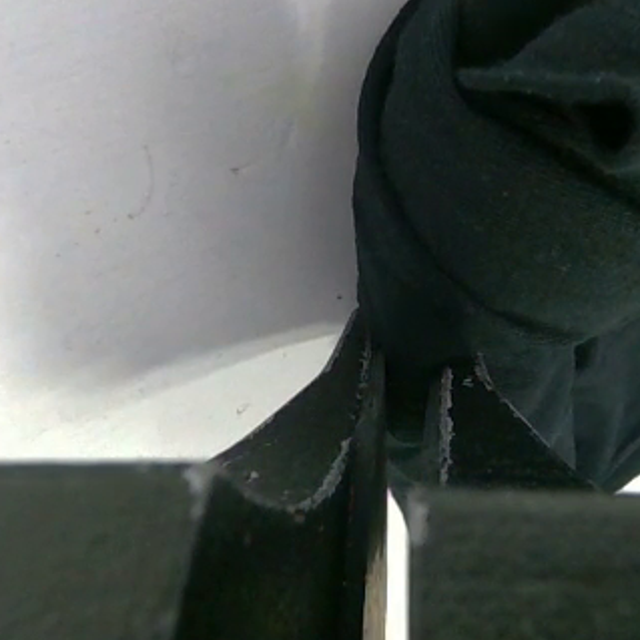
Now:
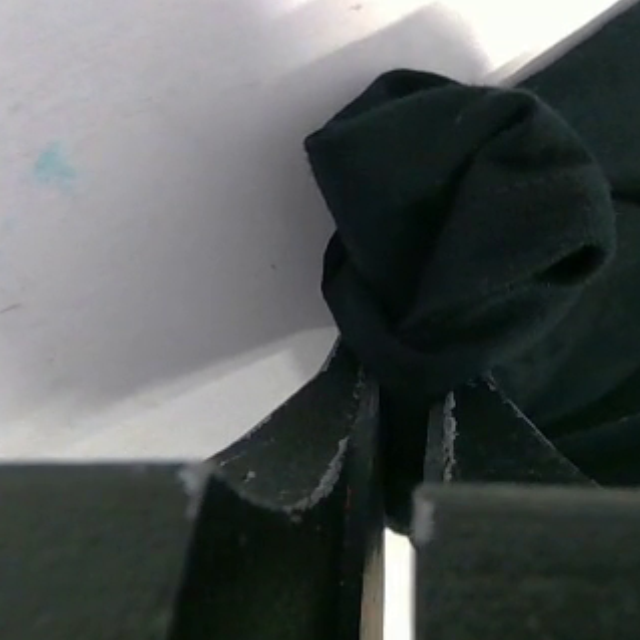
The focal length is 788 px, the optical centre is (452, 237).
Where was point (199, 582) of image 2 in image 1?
on the gripper
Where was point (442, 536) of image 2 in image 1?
on the gripper
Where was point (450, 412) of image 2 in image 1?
on the gripper
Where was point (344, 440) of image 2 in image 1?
on the gripper
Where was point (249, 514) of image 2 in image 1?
on the gripper
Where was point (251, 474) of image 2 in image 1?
on the gripper
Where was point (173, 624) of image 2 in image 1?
on the gripper
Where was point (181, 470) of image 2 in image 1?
on the gripper
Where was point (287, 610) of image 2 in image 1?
on the gripper
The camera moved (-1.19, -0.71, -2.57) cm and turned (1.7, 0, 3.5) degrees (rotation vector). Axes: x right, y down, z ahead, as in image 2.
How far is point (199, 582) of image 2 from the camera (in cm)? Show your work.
Same point in image 1: it moves with the camera, so can't triangulate
Depth by eye ≈ 3.5 cm
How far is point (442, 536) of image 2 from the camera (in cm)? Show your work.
Same point in image 1: it moves with the camera, so can't triangulate
Depth by eye ≈ 3.2 cm
